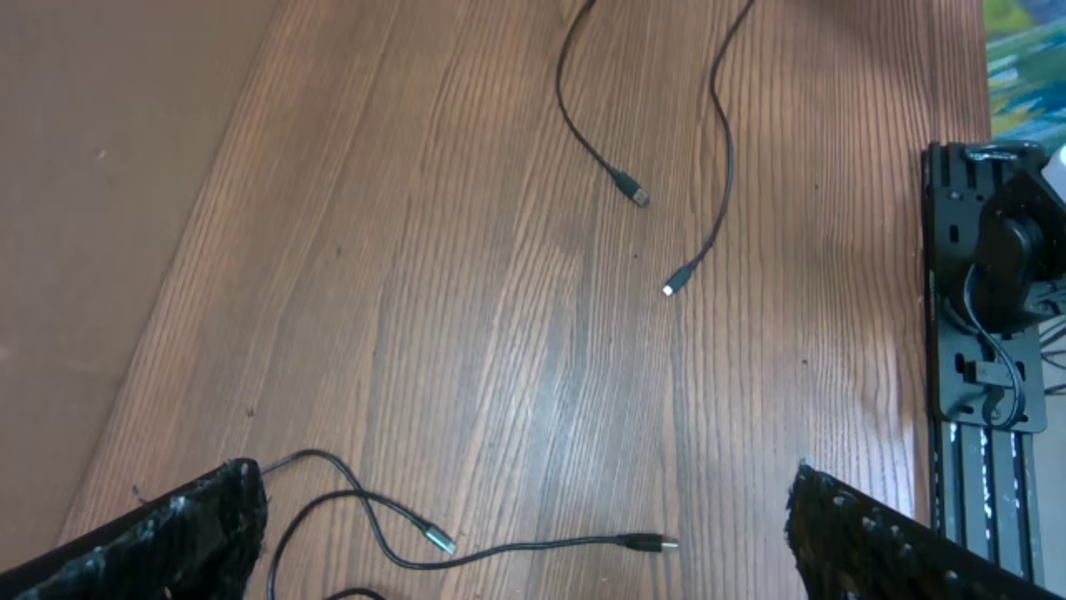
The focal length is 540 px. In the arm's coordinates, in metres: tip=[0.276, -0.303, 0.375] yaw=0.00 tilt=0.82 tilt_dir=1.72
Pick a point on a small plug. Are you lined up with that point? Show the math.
Small plug: at (645, 542)
Where the gripper would land, going straight down: (604, 496)
Error right in the image ≈ 0.032 m
Error up in the image ≈ -0.034 m
Image right, in the arm's axes = (cos(yaw), sin(yaw)) = (cos(0.00), sin(0.00)) = (1.000, 0.000)
Image up, in the arm's axes = (-sin(yaw), cos(yaw)) = (0.000, 1.000)
Move = error right × image right + error up × image up = 0.032 × (1.000, 0.000) + (-0.034) × (0.000, 1.000) = (0.032, -0.034) m
New position = tip + move = (0.276, -0.303) + (0.032, -0.034) = (0.308, -0.337) m
Length of the move = √(0.032² + (-0.034)²) = 0.047 m
Lined up (within 0.02 m)? 0.047 ≥ 0.02, so no
